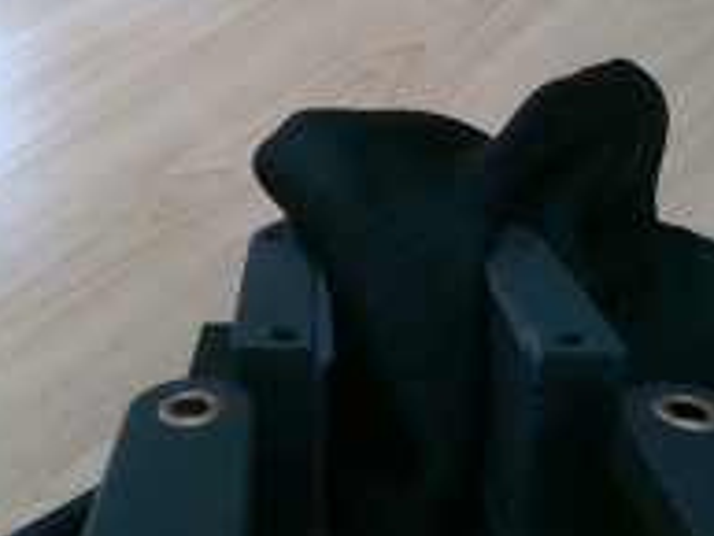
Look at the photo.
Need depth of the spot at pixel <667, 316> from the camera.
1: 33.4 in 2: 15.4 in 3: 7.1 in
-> 3
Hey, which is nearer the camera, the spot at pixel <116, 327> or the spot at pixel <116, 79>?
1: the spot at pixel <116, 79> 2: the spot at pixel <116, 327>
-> 2
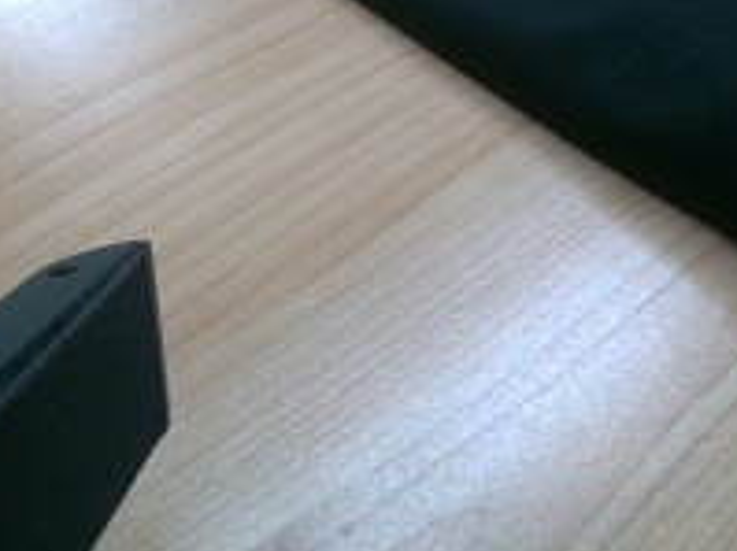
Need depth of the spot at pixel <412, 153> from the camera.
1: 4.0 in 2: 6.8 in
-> 2
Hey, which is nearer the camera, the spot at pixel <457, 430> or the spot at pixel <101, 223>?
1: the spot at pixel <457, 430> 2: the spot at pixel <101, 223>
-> 1
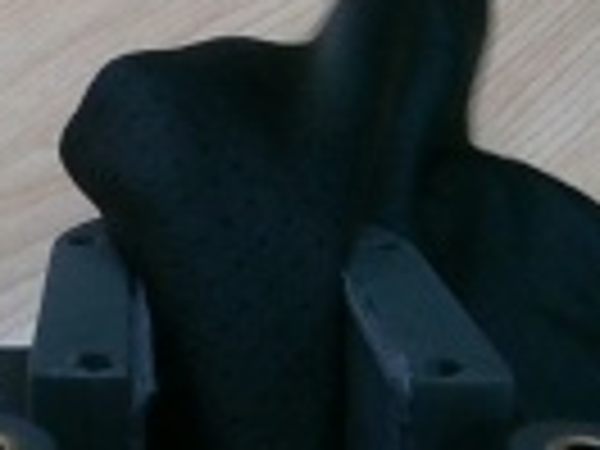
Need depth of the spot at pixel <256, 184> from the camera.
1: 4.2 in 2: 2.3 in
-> 1
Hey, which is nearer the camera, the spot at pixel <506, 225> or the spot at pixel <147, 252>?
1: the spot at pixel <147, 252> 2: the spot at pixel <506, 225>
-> 1
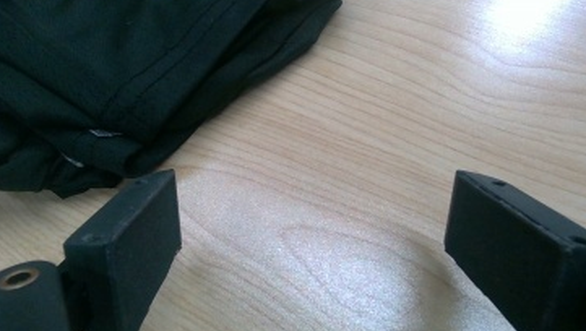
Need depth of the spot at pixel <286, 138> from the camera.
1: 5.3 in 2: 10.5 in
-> 1
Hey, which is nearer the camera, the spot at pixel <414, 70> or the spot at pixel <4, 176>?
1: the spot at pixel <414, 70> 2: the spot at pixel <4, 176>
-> 2
